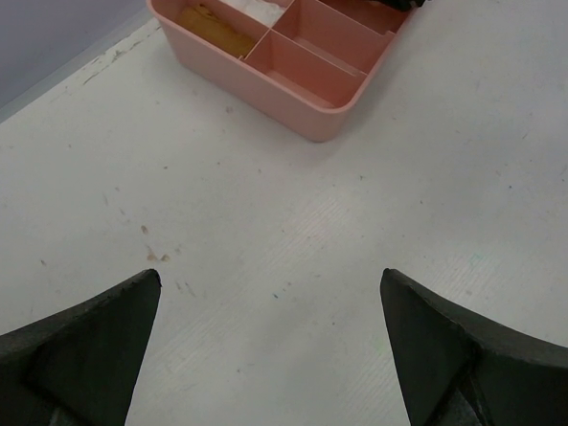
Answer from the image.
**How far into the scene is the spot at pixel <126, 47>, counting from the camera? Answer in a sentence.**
The camera is separated from the spot at pixel <126, 47> by 45 cm.

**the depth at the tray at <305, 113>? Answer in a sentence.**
From the lens, the tray at <305, 113> is about 37 cm away.

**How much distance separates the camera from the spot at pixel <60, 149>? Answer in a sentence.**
The z-distance from the camera to the spot at pixel <60, 149> is 41 cm.

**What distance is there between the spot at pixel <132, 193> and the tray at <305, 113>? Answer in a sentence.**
Taking depth into account, the spot at pixel <132, 193> and the tray at <305, 113> are 20 cm apart.

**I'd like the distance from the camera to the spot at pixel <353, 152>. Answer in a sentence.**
From the look of it, the spot at pixel <353, 152> is 42 cm from the camera.

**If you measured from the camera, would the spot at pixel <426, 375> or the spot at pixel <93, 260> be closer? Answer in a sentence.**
Between the spot at pixel <93, 260> and the spot at pixel <426, 375>, the nearer to the camera turns out to be the spot at pixel <426, 375>.

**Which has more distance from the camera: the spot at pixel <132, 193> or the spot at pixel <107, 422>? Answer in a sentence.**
Of the spot at pixel <107, 422> and the spot at pixel <132, 193>, the more remote from the camera is the spot at pixel <132, 193>.

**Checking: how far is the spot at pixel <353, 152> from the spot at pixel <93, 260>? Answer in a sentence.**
The spot at pixel <93, 260> lies at a distance from the spot at pixel <353, 152> of about 30 cm.

